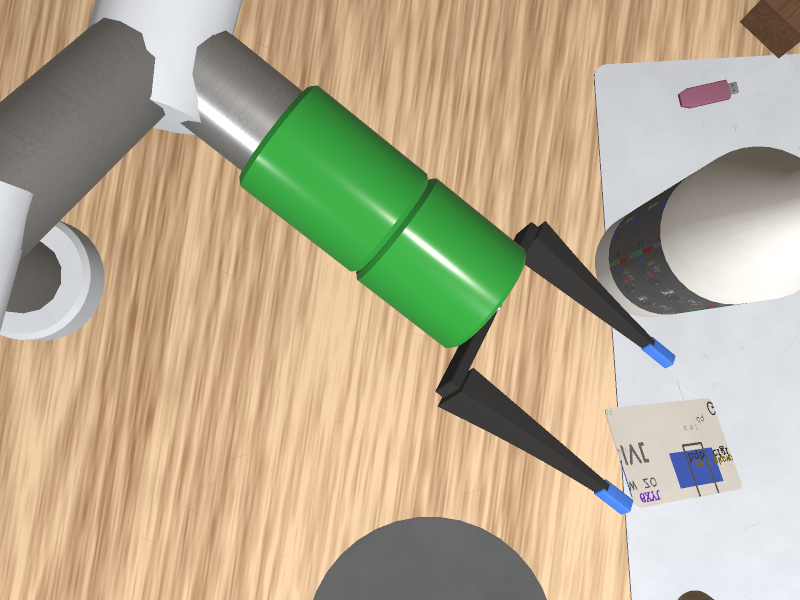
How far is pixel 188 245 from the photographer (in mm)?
597

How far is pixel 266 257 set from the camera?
597 millimetres

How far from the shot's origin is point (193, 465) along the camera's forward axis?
0.59 m

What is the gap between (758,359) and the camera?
1.931 ft

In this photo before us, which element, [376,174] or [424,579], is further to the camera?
[424,579]

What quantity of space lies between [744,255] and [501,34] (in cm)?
29.7

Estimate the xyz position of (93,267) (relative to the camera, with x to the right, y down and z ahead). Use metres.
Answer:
(-0.211, -0.022, 0.572)

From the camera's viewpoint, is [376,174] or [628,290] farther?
[628,290]

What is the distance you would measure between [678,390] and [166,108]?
396 mm

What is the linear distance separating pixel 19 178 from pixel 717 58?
48.6 centimetres

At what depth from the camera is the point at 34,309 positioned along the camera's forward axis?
55.3 centimetres

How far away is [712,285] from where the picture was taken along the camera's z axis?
0.41 metres

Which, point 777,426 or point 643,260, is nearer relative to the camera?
point 643,260

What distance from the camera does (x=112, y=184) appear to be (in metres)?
0.60

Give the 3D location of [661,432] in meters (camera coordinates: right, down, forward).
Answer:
(0.145, 0.073, 0.460)

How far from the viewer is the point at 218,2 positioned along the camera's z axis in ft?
1.29

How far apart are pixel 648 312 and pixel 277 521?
0.963ft
